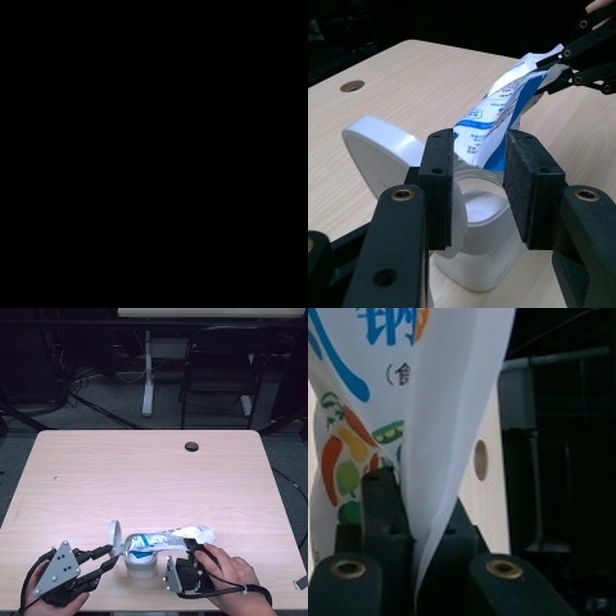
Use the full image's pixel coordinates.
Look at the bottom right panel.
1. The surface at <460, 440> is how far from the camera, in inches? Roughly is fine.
About 3 in.
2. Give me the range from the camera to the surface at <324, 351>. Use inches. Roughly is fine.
About 3 in.
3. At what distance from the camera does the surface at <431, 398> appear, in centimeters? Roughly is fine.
About 8 cm.
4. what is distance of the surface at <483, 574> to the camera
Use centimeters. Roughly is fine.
About 7 cm.
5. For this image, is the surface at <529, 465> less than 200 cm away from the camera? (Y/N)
Y.
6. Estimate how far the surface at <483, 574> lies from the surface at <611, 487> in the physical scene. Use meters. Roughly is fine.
About 1.20 m.
